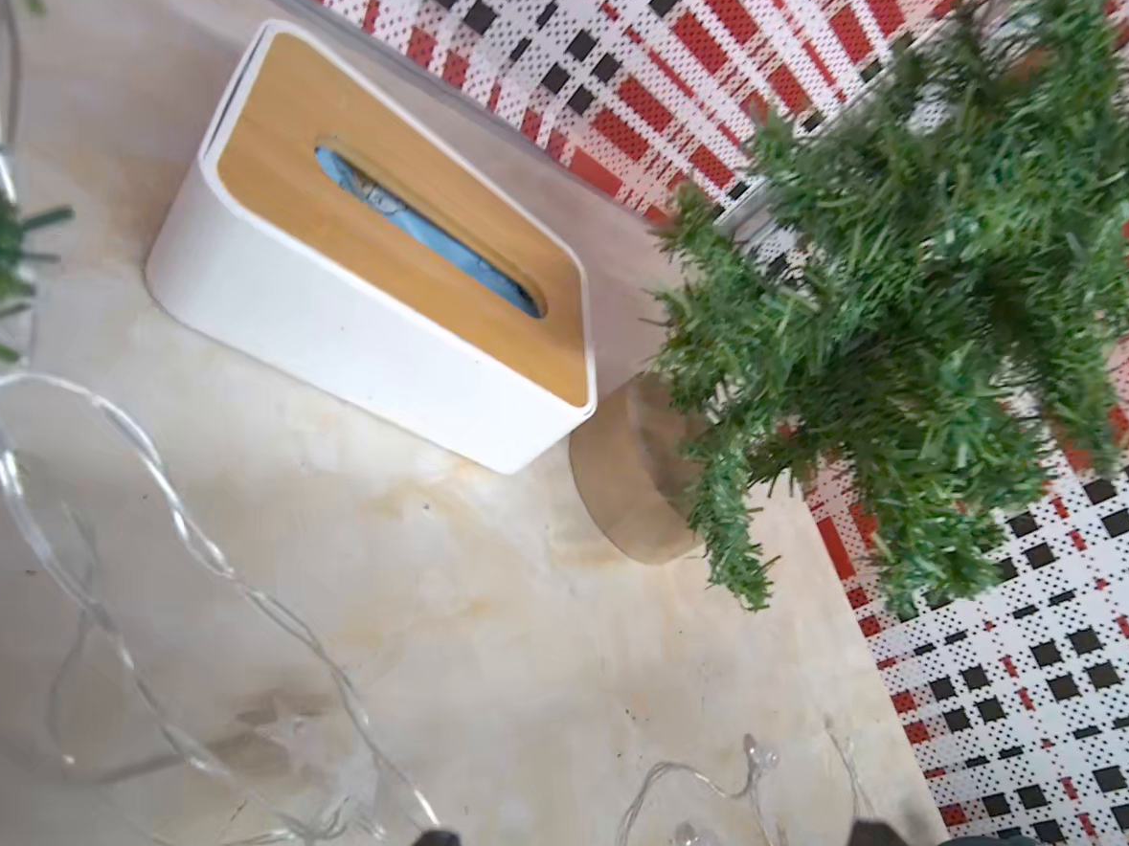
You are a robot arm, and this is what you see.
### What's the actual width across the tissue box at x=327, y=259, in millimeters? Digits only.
179

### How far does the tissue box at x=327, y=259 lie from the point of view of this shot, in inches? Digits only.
9.3

